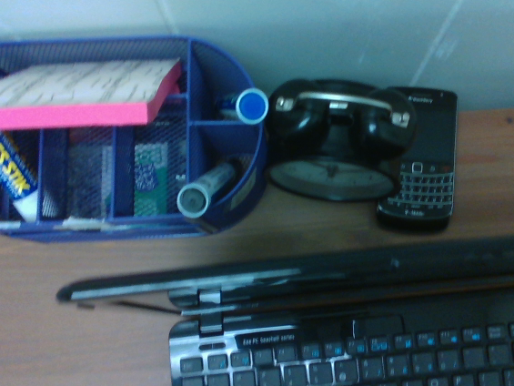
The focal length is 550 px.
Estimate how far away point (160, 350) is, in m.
0.417
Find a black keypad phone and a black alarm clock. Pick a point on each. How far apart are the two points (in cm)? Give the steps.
Black keypad phone: pixel (419, 162), depth ≈ 41.2 cm
Black alarm clock: pixel (332, 147), depth ≈ 32.6 cm
Gap across the image ≈ 7.2 cm
Depth gap = 41.2 - 32.6 = 8.6 cm
Distance = sqrt(gap across the image^2 + depth gap^2) = sqrt(7.2^2 + 8.6^2) = 11.2 cm
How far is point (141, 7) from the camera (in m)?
0.315
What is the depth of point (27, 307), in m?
0.423
